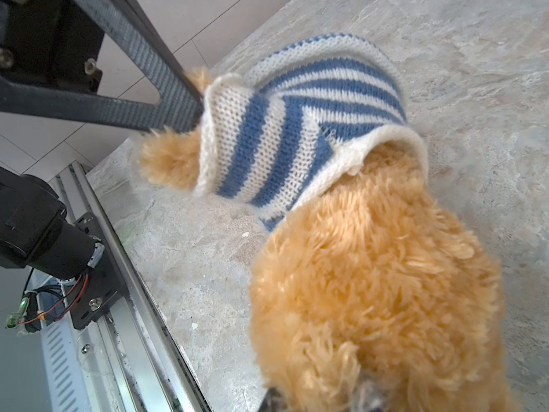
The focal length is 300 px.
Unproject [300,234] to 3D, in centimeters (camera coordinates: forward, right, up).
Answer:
(10.9, 1.0, -1.0)

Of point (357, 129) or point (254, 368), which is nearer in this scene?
point (357, 129)

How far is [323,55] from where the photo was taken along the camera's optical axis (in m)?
0.141

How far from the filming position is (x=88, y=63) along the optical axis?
0.145 metres

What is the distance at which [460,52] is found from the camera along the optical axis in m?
0.392

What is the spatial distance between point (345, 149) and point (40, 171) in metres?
0.743

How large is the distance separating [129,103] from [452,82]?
0.397 meters

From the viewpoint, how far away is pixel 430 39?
0.433m

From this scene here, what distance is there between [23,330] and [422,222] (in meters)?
0.527

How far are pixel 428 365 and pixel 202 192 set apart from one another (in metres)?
0.099

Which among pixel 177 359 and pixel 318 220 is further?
pixel 177 359

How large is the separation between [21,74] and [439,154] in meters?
0.338

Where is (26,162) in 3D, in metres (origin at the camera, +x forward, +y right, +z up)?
(0.656, -0.476, 0.079)

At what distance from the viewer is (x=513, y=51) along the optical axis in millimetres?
353

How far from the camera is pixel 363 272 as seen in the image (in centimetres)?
9.3

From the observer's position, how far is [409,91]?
39.2 cm

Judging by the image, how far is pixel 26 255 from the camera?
15.06 inches

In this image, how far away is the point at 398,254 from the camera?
0.097 m

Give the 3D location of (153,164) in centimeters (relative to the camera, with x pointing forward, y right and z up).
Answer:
(12.2, -4.5, 1.4)

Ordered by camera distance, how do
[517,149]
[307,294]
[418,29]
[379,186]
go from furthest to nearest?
[418,29], [517,149], [379,186], [307,294]

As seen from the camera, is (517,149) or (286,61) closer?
(286,61)

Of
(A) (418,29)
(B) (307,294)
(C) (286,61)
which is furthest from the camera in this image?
(A) (418,29)

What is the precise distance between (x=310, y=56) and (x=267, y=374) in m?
0.125
